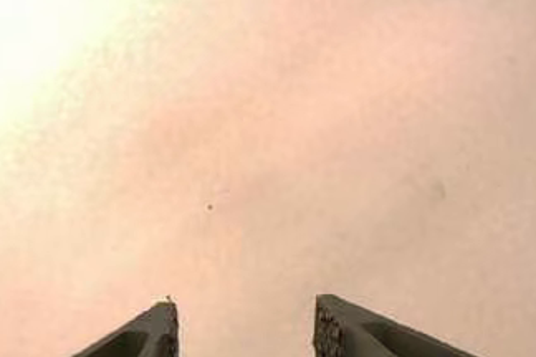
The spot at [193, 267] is 0.0 cm above the table.
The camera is 33.1 cm above the table.
